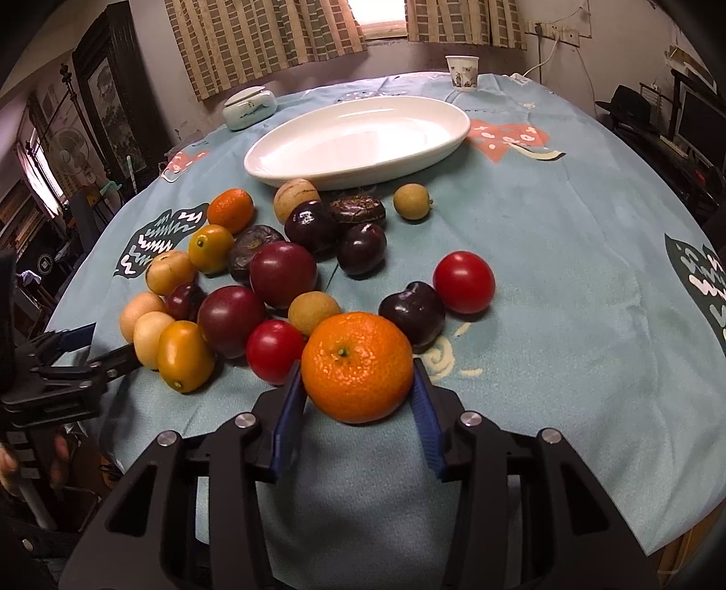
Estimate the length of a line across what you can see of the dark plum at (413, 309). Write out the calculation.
True span ≈ 2.8 cm
Opposite edges: (397, 292), (438, 335)
Apparent span = √((438 − 397)² + (335 − 292)²) = 59 px
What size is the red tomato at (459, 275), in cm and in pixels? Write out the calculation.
True span ≈ 3.3 cm
Opposite edges: (447, 254), (482, 312)
Apparent span = √((482 − 447)² + (312 − 254)²) = 68 px
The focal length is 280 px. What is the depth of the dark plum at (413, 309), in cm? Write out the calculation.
Distance = focal length × true span ÷ apparent span = 280 × 2.8 ÷ 59 = 13.3 cm
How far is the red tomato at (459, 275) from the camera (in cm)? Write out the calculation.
Distance = focal length × true span ÷ apparent span = 280 × 3.3 ÷ 68 = 13.6 cm
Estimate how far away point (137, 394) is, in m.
0.137
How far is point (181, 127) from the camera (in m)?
1.212
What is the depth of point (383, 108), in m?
0.336
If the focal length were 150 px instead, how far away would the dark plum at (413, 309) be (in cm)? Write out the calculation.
Distance = focal length × true span ÷ apparent span = 150 × 2.8 ÷ 59 = 7.1 cm
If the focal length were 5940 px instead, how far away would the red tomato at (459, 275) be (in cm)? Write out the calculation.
Distance = focal length × true span ÷ apparent span = 5940 × 3.3 ÷ 68 = 288.3 cm
